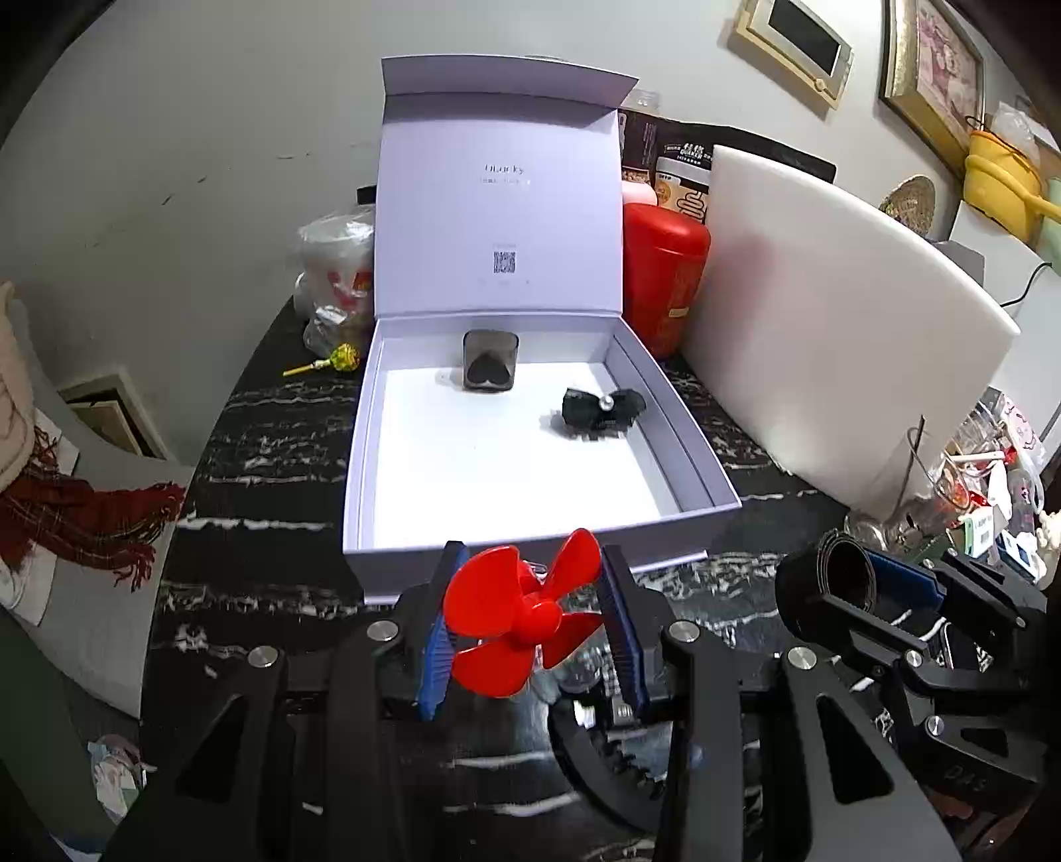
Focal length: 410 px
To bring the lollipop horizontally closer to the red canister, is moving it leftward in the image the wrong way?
yes
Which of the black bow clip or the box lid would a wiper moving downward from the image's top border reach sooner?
the box lid
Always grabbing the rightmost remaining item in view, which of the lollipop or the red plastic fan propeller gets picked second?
the lollipop
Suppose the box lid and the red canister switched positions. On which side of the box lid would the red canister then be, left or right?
left
